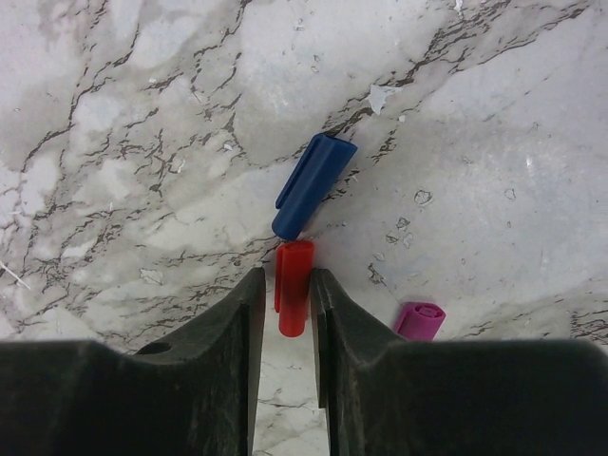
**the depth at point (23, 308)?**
I'd estimate 19.2 cm.

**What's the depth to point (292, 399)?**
It's 18.2 cm away.

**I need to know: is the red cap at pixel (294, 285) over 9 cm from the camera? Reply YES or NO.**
YES

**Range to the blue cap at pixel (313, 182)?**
Maybe 12.6 cm.

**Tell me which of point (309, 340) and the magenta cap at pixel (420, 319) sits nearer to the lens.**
The magenta cap at pixel (420, 319), I think.

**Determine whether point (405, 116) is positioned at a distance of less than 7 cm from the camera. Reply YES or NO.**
NO

